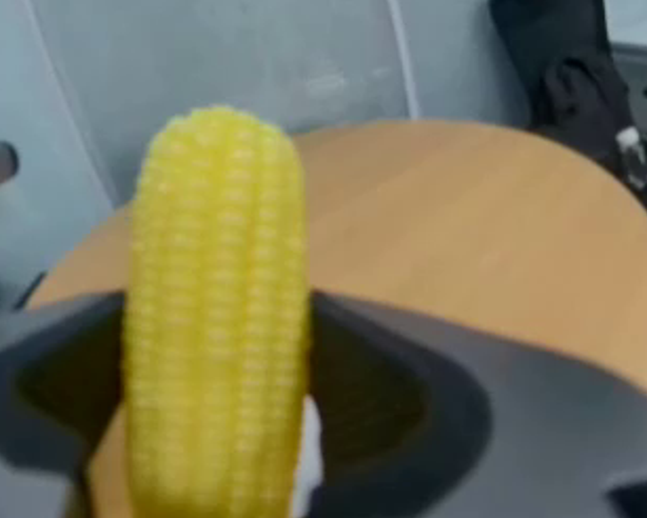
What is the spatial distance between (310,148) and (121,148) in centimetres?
62.9

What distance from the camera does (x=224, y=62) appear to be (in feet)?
2.533

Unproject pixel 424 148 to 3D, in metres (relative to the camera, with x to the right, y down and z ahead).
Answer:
(0.232, -0.228, 0.695)

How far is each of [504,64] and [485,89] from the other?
0.123 meters

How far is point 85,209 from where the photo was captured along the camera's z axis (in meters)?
0.957

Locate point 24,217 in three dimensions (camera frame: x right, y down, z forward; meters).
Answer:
(-1.167, -0.069, 0.915)

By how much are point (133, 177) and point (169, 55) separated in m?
0.444

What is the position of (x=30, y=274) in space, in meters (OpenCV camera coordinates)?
(-1.271, 0.184, 1.087)

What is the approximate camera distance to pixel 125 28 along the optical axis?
62.0 cm

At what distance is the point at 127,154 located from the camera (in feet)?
2.847

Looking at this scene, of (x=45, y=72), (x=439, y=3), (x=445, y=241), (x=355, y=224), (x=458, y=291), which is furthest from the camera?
(x=439, y=3)

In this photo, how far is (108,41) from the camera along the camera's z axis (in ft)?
2.055

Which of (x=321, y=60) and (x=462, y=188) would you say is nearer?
(x=462, y=188)

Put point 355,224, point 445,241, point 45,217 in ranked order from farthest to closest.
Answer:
point 45,217 → point 355,224 → point 445,241

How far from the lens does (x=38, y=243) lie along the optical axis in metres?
0.999

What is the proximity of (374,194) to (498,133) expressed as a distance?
344mm

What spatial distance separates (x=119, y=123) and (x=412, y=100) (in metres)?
0.978

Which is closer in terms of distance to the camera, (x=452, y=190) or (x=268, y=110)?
(x=452, y=190)

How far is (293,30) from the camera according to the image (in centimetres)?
77.0

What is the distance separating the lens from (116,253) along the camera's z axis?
1.816ft

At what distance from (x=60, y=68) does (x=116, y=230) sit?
2.010 feet

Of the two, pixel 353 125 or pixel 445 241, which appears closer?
pixel 445 241

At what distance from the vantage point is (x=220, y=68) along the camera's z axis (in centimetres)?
78.0
